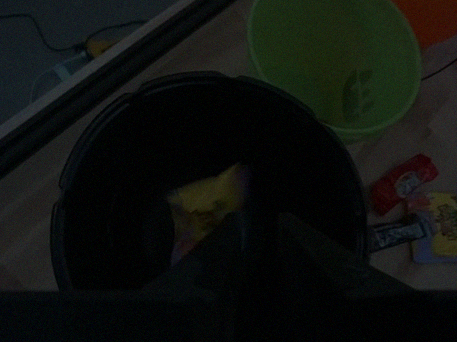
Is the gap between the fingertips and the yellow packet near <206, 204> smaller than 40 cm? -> Yes.
